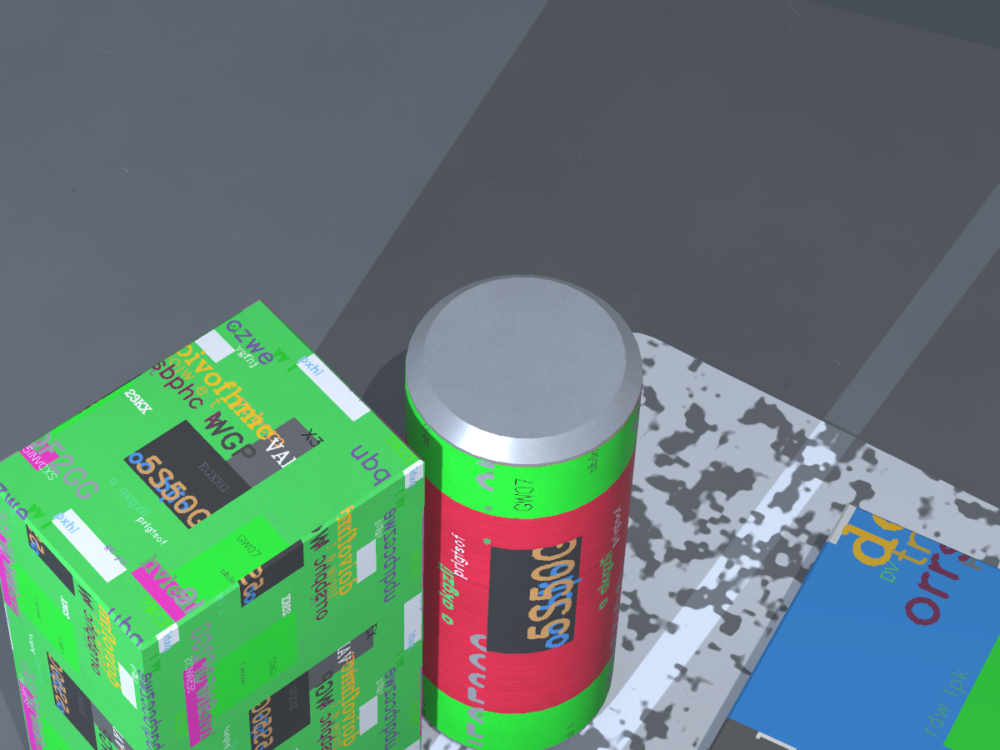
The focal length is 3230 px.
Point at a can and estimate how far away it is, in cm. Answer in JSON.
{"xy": [522, 505], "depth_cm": 71.8}
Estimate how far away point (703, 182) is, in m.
0.93
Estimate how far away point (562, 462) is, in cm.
70.7
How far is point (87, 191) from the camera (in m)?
0.92
